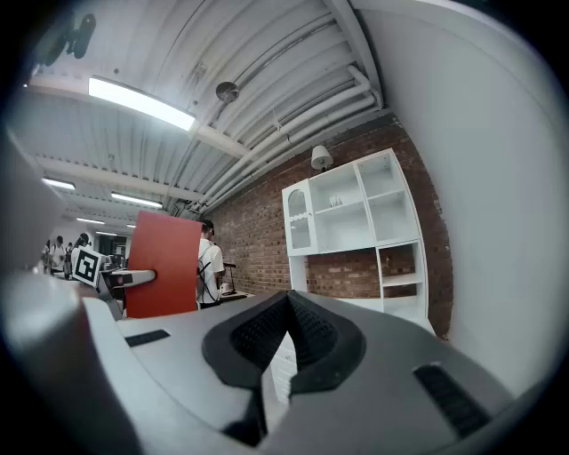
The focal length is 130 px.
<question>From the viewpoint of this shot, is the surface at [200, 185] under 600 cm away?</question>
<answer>Yes.</answer>
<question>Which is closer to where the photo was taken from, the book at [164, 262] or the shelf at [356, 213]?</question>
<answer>The book.</answer>
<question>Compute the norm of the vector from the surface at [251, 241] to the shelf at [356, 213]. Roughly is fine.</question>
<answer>153 cm.</answer>
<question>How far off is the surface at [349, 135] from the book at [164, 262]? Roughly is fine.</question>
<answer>181 cm.</answer>
